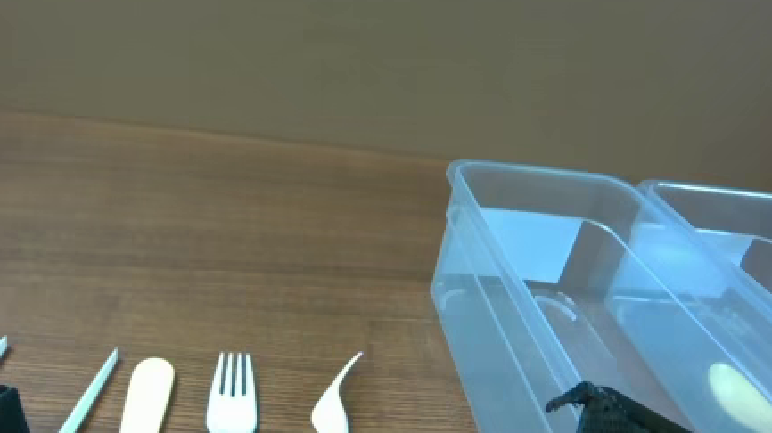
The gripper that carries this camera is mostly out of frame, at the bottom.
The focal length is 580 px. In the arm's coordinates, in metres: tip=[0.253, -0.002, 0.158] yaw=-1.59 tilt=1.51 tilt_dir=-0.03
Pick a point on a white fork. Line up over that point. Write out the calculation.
White fork: pixel (229, 421)
Going straight down, the gripper lands: below the picture
Gap right in the picture ≈ -0.015 m
Gap up in the picture ≈ 0.139 m
Picture right, in the arm's axes = (cos(yaw), sin(yaw)) = (cos(-1.59), sin(-1.59)) = (-0.019, -1.000)
Picture up, in the arm's axes = (-sin(yaw), cos(yaw)) = (1.000, -0.019)
Move = gap right × picture right + gap up × picture up = -0.015 × (-0.019, -1.000) + 0.139 × (1.000, -0.019) = (0.139, 0.012) m
New position = tip + move = (0.253, -0.002) + (0.139, 0.012) = (0.392, 0.010) m
Distance to move = √(0.139² + 0.012²) = 0.140 m
Lined up before moving (within 0.02 m)? 0.140 ≥ 0.02, so no
